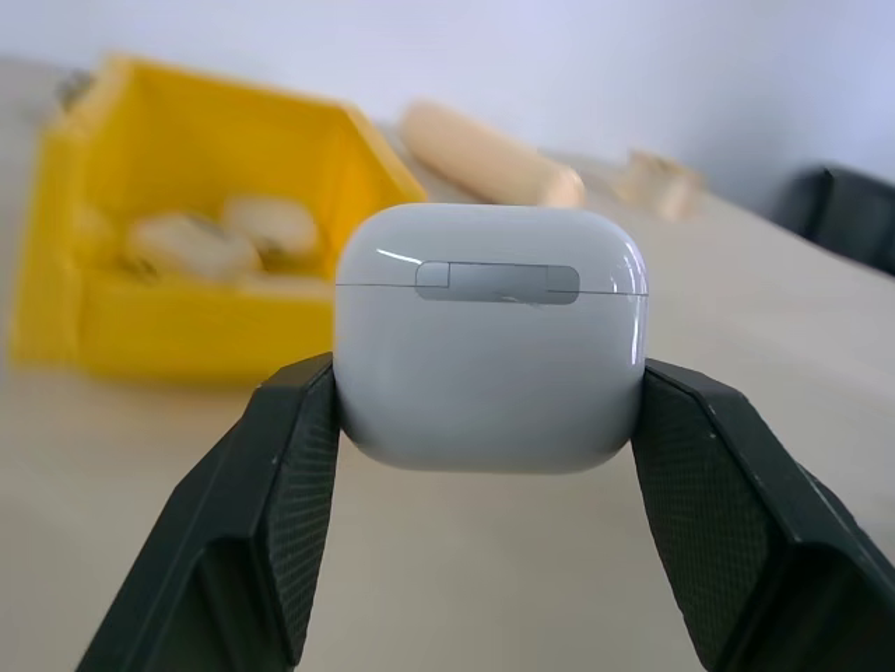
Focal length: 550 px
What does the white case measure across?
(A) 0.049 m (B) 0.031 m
(A) 0.049 m
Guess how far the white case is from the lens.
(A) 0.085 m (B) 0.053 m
(A) 0.085 m
